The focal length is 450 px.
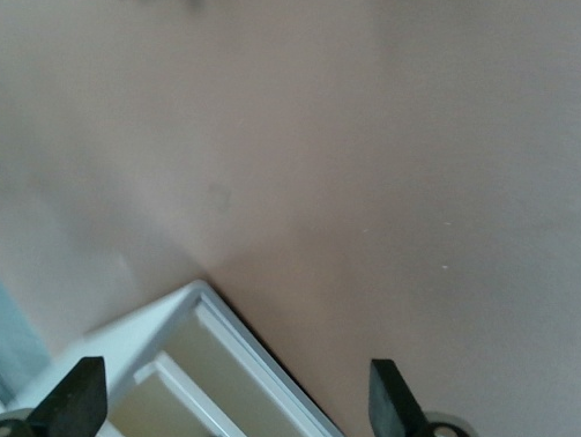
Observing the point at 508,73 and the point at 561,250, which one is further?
the point at 561,250

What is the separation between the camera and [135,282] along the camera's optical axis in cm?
50.6

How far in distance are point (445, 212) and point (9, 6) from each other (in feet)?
1.26

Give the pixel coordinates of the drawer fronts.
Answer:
(238, 395)

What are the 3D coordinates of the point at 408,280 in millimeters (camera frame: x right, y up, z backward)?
(86, -46, -335)

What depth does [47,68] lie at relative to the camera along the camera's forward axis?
0.38 m

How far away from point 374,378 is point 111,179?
1.175 ft

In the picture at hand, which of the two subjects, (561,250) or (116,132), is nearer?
(561,250)

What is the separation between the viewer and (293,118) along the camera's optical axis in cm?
30.4

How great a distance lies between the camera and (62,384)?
0.417ft

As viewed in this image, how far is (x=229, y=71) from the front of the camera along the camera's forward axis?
1.002 ft

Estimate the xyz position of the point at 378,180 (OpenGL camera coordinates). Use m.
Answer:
(0.058, 0.025, -0.302)

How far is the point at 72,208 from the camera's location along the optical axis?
48.1 centimetres

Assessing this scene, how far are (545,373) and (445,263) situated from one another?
0.11 m

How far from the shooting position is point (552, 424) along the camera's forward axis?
35.0cm

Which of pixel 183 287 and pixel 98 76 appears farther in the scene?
pixel 183 287

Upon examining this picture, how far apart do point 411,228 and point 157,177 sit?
0.730 ft

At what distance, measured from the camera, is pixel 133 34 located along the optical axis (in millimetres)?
323
